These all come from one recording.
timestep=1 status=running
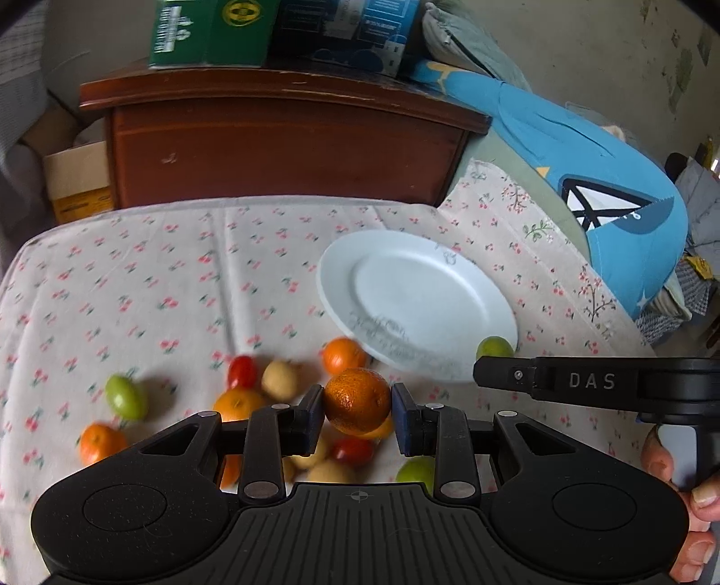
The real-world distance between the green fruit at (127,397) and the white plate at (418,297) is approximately 266 mm.
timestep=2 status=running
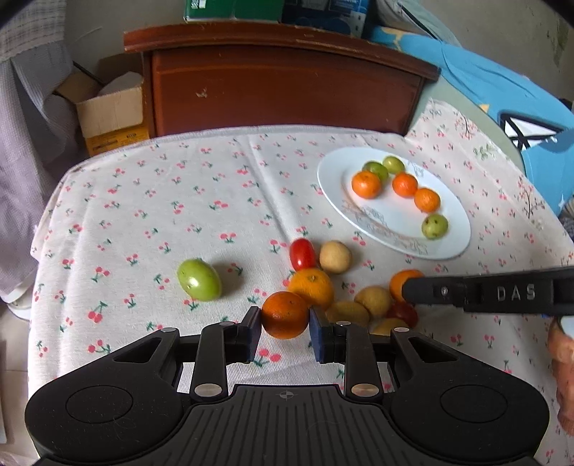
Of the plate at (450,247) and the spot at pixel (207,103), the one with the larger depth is the spot at pixel (207,103).
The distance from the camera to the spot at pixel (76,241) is 196 mm.
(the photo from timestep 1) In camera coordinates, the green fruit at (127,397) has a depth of 165 mm.
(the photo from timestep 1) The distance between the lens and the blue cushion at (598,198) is 280 mm.
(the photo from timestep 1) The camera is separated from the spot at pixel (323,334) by 272 mm.
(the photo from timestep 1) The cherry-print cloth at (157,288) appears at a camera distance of 256 mm.
